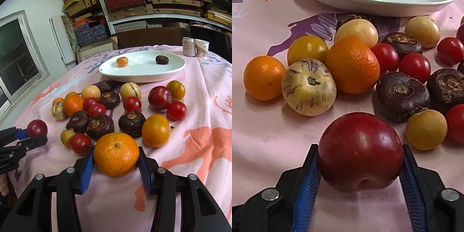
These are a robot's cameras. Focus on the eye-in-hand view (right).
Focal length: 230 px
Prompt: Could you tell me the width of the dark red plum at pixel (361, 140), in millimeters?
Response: Approx. 40 mm.

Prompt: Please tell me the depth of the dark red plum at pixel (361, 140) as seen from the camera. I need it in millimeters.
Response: Approx. 100 mm.

